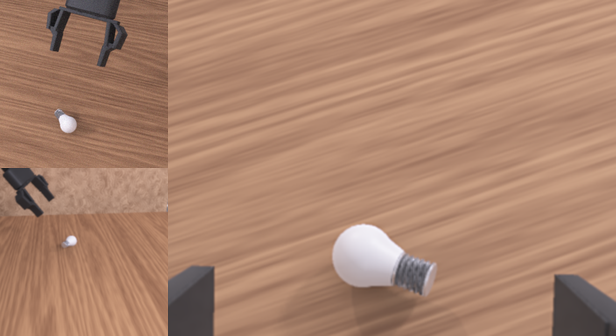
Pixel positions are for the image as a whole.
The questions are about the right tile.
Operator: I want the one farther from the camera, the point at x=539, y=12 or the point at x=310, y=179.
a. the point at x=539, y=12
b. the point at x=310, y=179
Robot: a
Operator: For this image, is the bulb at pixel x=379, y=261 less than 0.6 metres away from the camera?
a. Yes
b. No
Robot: a
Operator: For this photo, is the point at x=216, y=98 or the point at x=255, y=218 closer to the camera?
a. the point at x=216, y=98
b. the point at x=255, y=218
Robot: b
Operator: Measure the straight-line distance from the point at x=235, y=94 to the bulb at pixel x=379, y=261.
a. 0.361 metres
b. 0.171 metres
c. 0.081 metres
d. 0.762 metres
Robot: b
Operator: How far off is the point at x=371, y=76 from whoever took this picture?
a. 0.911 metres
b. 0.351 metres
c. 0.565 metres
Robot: b
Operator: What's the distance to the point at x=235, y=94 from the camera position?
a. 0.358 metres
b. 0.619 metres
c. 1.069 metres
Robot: a
